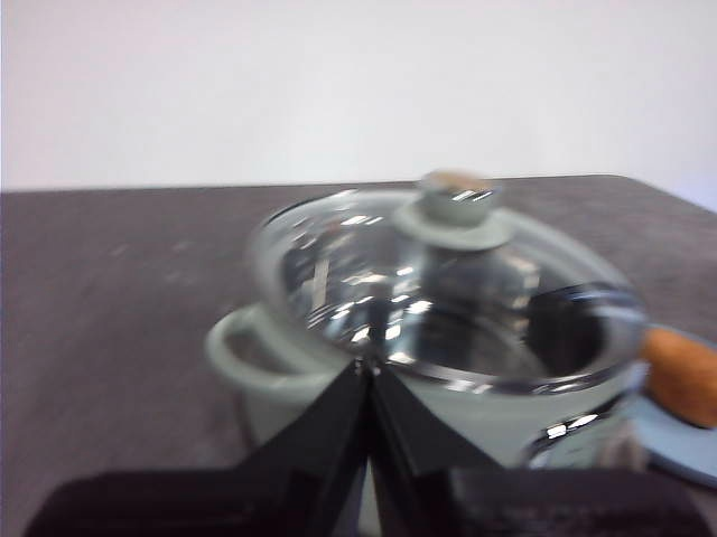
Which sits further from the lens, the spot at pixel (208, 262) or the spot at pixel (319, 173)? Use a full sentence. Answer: Between the spot at pixel (319, 173) and the spot at pixel (208, 262), the greater distance from the camera belongs to the spot at pixel (319, 173).
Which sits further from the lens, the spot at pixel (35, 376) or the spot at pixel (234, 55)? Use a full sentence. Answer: Between the spot at pixel (234, 55) and the spot at pixel (35, 376), the greater distance from the camera belongs to the spot at pixel (234, 55).
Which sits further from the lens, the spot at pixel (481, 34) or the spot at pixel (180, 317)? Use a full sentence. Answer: Between the spot at pixel (180, 317) and the spot at pixel (481, 34), the greater distance from the camera belongs to the spot at pixel (481, 34).
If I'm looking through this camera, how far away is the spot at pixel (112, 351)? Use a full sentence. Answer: The range from the camera to the spot at pixel (112, 351) is 419 millimeters.
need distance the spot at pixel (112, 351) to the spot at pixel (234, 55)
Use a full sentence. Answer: The Euclidean distance from the spot at pixel (112, 351) to the spot at pixel (234, 55) measures 467 millimeters.
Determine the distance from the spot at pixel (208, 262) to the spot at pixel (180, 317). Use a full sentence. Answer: The actual distance between the spot at pixel (208, 262) and the spot at pixel (180, 317) is close to 110 millimeters.
